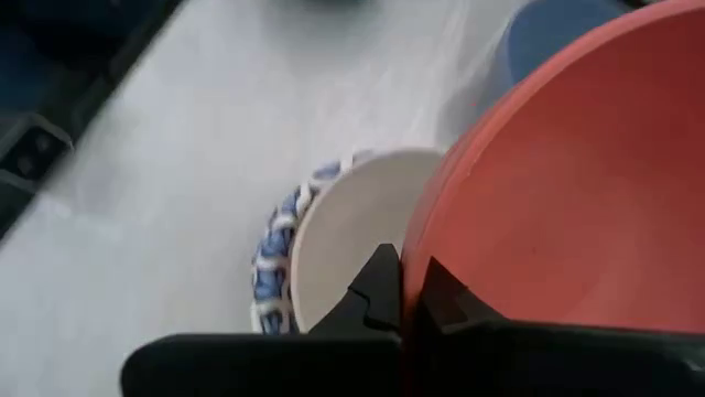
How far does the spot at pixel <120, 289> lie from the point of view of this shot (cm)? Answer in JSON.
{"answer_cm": 26.0}
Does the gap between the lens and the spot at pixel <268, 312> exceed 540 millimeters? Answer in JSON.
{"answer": false}
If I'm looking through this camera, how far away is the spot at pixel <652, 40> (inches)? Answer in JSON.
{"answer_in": 3.9}
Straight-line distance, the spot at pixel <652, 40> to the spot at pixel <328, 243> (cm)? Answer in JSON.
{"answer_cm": 16.2}
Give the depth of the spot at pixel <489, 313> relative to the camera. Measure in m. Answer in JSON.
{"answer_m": 0.064}
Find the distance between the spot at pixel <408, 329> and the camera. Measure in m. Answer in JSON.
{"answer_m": 0.076}
